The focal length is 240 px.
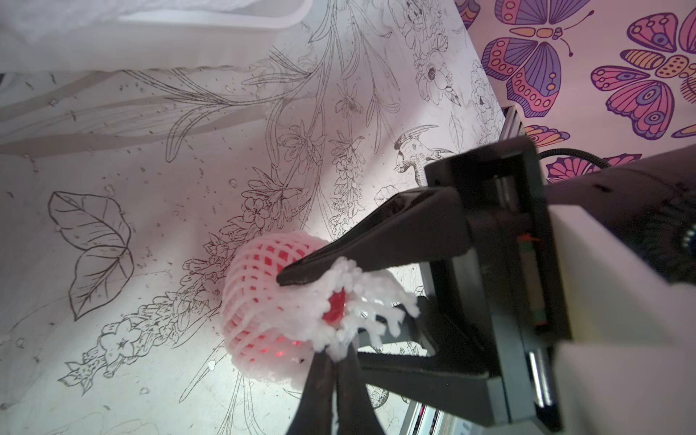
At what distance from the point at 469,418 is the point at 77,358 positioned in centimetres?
19.5

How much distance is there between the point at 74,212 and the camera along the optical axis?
13.6cm

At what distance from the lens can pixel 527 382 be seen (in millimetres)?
87

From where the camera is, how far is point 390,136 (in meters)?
0.294

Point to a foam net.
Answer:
(259, 278)

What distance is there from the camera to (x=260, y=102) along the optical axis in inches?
8.04

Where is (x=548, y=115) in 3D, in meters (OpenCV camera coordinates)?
(0.442, -0.191, 0.506)

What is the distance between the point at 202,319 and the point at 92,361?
5.5 cm

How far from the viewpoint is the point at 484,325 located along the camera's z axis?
0.296ft

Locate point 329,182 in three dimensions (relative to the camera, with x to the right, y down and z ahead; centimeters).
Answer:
(-0.7, -2.9, 23.7)

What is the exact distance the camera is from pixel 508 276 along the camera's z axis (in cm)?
8.4

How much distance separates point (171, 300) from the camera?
0.158 metres

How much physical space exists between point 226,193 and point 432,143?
0.924ft

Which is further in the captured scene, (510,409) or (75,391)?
(75,391)

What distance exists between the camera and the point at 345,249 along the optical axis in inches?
3.88

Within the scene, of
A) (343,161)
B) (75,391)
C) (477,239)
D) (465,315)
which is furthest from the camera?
(343,161)

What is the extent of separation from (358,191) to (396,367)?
178mm

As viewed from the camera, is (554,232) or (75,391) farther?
(75,391)
